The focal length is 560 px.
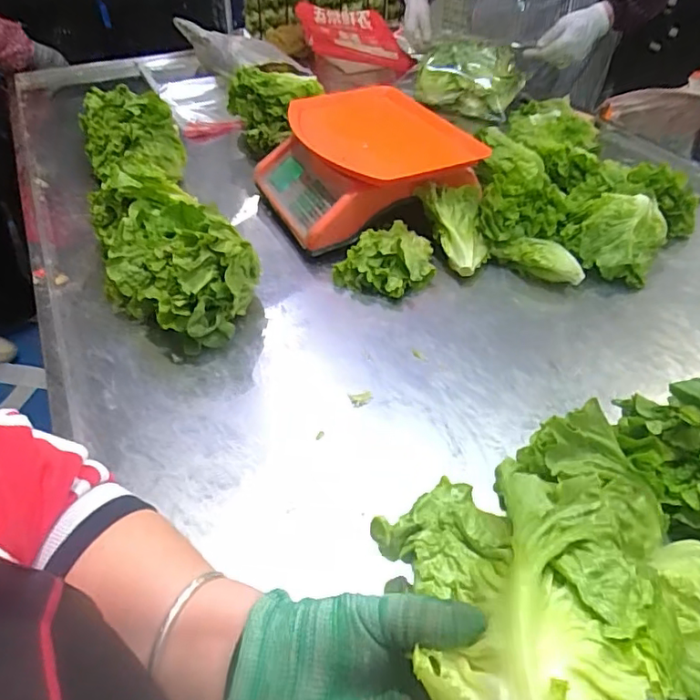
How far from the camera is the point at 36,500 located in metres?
0.295

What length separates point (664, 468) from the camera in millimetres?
501

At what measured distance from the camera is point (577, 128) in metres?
1.078

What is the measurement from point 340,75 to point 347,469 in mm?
1243

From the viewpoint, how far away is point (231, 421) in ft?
1.918

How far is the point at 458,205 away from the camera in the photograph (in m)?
0.804

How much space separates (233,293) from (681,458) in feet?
1.572

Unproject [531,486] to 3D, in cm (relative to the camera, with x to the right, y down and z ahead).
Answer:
(11.3, 8.4, 35.3)

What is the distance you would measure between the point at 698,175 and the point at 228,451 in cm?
99.2

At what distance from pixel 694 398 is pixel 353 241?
0.465 meters

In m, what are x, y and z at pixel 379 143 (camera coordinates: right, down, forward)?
(0.049, -0.347, 0.917)

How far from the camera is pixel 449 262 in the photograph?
77.9 centimetres

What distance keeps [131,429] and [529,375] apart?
43.7cm

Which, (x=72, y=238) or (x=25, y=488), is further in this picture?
(x=72, y=238)

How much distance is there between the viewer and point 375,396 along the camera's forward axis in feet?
2.023

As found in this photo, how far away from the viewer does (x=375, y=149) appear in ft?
3.029

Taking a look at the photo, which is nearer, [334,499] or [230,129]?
[334,499]

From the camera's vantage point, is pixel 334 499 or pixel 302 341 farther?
pixel 302 341

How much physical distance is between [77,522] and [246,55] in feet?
3.852

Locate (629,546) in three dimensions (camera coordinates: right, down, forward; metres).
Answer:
(0.151, 0.106, 0.309)

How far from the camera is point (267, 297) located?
29.31 inches

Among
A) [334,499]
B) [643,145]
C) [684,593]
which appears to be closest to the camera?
[684,593]

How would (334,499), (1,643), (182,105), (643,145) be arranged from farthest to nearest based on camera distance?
(182,105)
(643,145)
(334,499)
(1,643)
